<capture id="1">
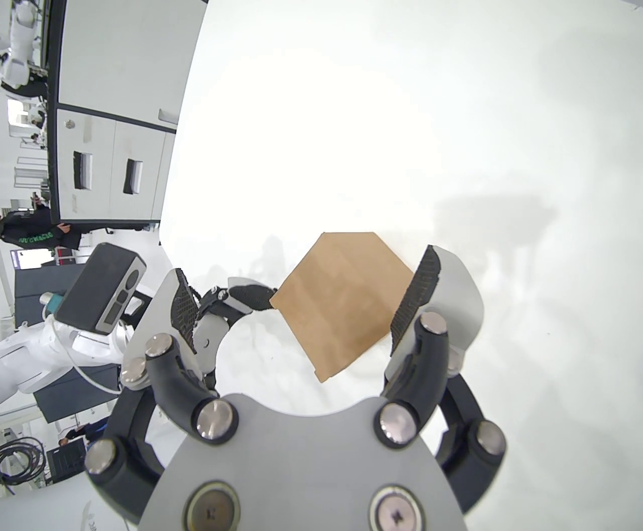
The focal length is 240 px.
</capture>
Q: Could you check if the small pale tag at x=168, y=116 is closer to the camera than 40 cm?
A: No
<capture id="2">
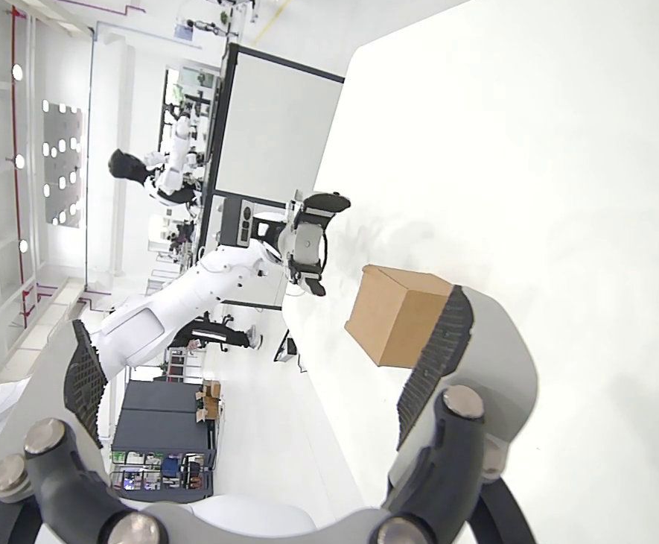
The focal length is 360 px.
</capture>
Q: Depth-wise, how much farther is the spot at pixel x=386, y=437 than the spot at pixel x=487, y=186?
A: 6.6 cm
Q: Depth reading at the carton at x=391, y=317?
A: 33.8 cm
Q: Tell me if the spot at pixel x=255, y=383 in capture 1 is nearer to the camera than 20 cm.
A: No
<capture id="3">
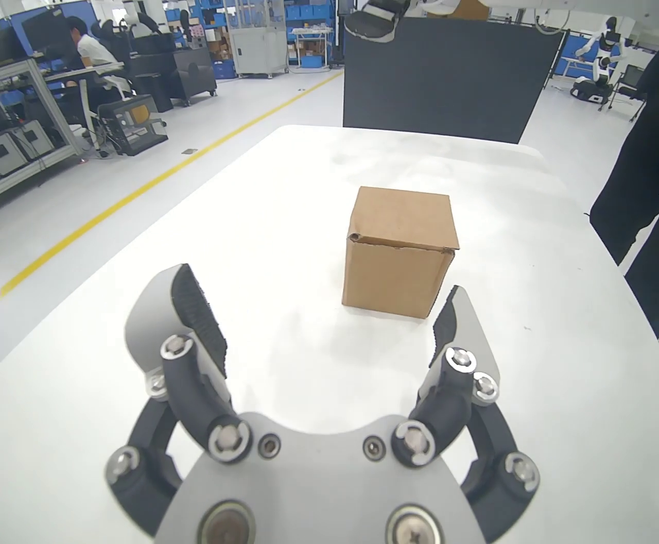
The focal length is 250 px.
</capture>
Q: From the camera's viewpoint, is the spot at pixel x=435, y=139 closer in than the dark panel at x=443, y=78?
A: Yes
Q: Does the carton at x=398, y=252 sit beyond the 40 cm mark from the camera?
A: No
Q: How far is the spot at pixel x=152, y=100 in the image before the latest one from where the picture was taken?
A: 607.0 cm
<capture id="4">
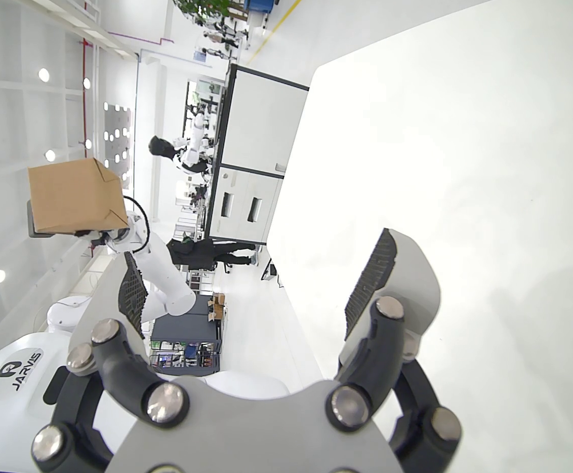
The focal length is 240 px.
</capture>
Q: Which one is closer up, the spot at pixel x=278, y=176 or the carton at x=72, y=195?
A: The carton at x=72, y=195
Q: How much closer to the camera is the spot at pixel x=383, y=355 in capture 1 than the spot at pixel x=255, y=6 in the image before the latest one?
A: 425.7 cm
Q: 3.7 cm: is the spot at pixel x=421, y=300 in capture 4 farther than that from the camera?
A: Yes
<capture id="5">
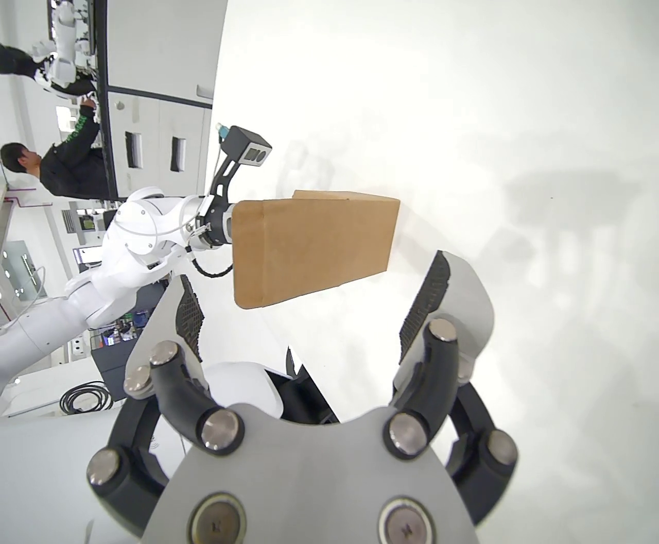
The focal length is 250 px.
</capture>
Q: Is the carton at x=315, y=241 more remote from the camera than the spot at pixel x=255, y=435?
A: Yes
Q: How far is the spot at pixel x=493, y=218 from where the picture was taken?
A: 19.5 cm
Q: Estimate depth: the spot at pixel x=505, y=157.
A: 18.2 cm
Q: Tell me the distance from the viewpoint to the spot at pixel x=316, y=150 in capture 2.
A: 103.1 cm
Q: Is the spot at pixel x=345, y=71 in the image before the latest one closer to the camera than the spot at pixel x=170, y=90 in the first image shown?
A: Yes
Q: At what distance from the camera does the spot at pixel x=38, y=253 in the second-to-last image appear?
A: 457.0 cm
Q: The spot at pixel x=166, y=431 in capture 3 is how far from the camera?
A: 7.2 cm
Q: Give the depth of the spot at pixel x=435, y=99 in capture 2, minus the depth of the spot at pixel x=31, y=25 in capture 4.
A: -305.8 cm
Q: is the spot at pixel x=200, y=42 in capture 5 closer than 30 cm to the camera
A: No
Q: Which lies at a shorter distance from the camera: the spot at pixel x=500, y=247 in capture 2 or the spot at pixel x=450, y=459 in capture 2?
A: The spot at pixel x=450, y=459 in capture 2
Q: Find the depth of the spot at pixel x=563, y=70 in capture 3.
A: 448.1 cm
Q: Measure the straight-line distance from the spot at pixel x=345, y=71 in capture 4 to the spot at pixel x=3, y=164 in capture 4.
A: 601.2 cm
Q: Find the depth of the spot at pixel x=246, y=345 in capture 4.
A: 328.3 cm
